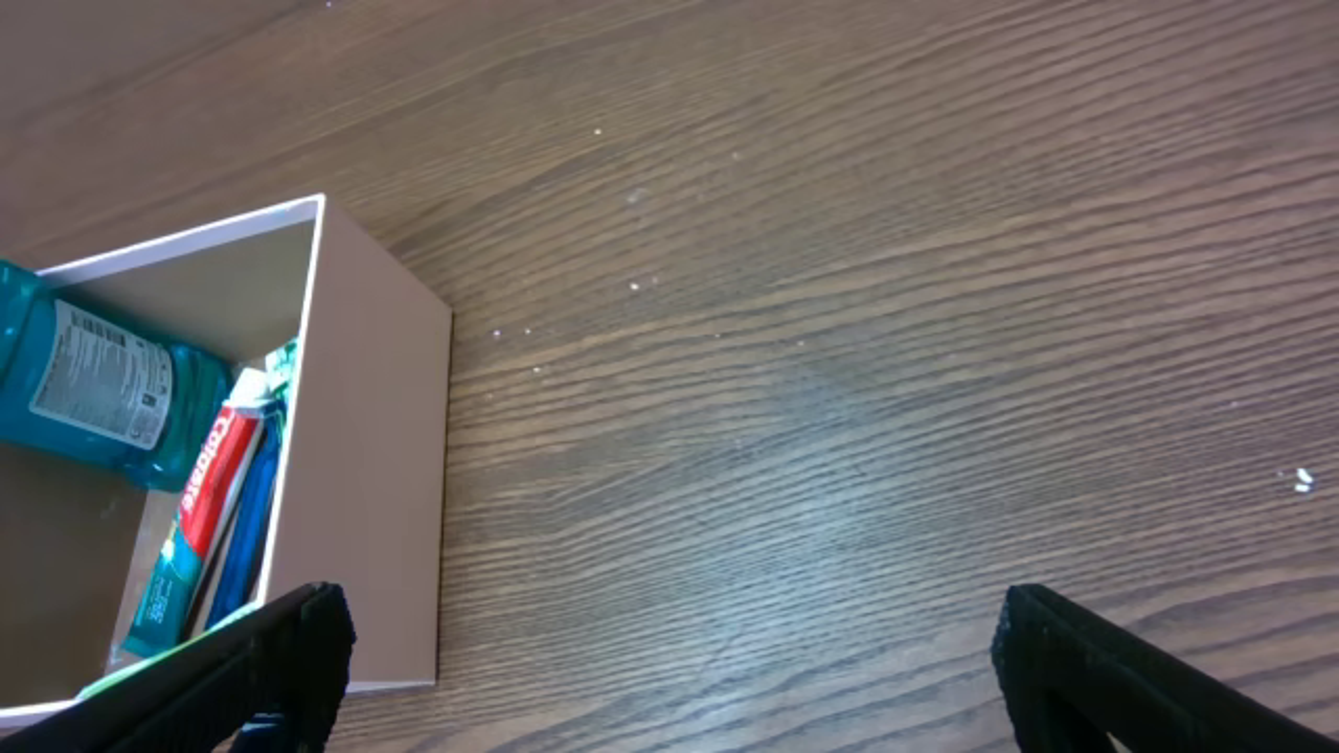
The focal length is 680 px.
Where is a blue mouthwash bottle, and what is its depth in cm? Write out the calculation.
Pixel: (114, 394)
Endpoints: (57, 450), (116, 320)
Apparent size = sqrt((116 - 57)**2 + (450 - 320)**2) = 143 px
Actual size ~ 6.5 cm
Depth = focal length * actual size / apparent size = 680 * 6.5 / 143 = 30.9 cm
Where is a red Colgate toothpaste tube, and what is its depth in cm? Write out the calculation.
Pixel: (212, 492)
Endpoints: (146, 655), (254, 383)
Apparent size = sqrt((254 - 146)**2 + (655 - 383)**2) = 293 px
Actual size ~ 13.8 cm
Depth = focal length * actual size / apparent size = 680 * 13.8 / 293 = 32.0 cm
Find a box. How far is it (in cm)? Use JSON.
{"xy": [273, 275], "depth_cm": 32.3}
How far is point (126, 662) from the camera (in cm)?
33.2
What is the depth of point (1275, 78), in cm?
30.0
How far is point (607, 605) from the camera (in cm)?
28.4
